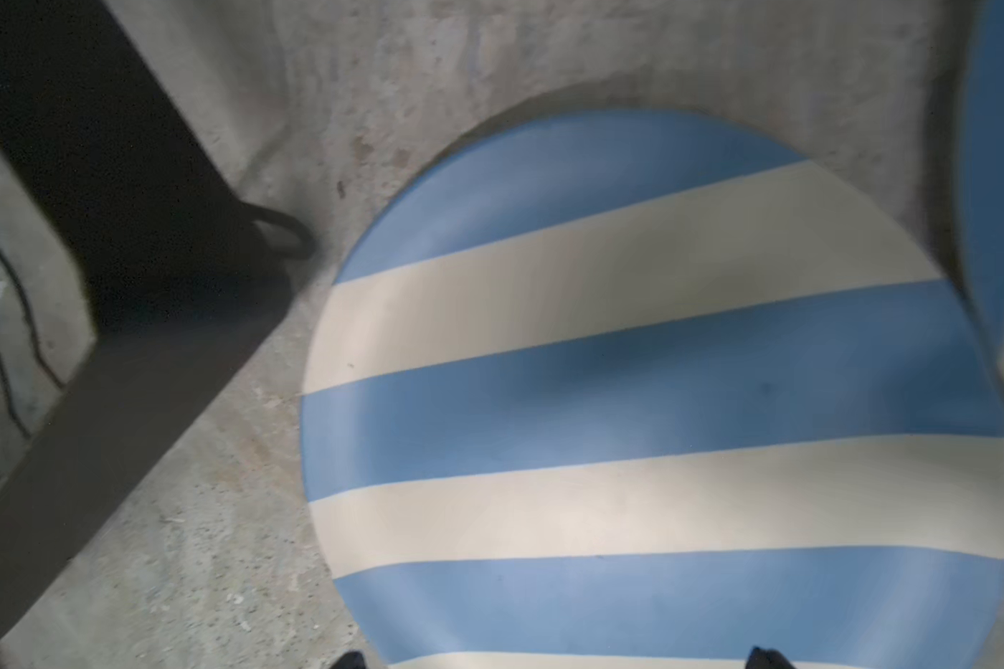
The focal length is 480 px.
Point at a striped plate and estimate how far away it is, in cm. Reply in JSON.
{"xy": [661, 426], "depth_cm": 14.2}
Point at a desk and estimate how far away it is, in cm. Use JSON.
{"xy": [183, 611], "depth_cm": 22.6}
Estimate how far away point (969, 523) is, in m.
0.127
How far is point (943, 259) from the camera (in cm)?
11.5
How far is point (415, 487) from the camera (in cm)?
17.0
